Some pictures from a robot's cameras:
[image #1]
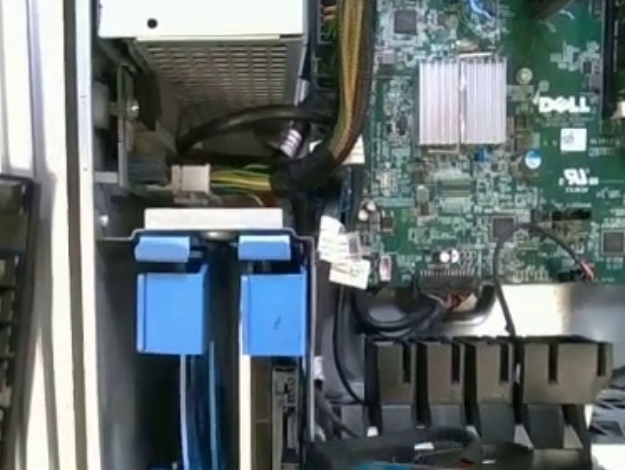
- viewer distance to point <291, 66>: 240 millimeters
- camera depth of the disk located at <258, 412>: 217 millimeters
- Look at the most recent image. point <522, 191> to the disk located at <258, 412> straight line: 208 millimeters
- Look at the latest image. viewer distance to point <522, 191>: 360 millimeters
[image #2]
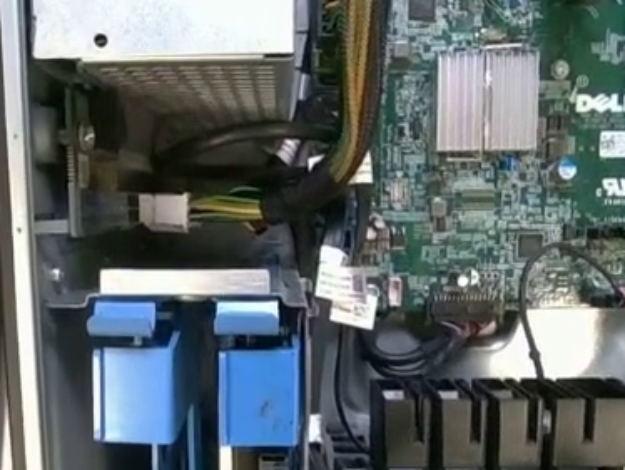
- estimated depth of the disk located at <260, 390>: 171 millimeters
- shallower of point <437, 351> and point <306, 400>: point <306, 400>
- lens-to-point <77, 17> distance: 156 millimeters
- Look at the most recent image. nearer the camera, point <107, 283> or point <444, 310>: point <107, 283>
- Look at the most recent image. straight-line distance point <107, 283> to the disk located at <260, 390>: 49 millimeters
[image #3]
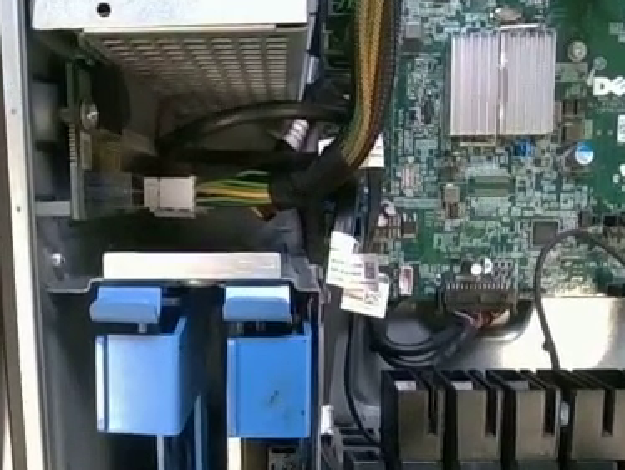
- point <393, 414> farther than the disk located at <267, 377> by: 74 millimeters
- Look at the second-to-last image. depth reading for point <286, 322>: 176 millimeters
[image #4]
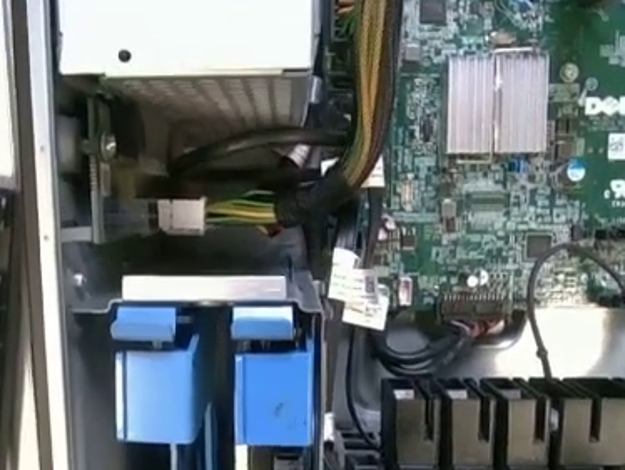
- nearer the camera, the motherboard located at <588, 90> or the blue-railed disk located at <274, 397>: the blue-railed disk
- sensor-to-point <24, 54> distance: 157 millimeters
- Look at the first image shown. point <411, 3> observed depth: 357 millimeters
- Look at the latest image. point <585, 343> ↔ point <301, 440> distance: 206 millimeters
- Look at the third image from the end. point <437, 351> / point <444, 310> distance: 20 millimeters
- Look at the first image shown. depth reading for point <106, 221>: 222 millimeters
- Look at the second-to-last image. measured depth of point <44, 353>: 153 millimeters
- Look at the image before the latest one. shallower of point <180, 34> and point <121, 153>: point <180, 34>
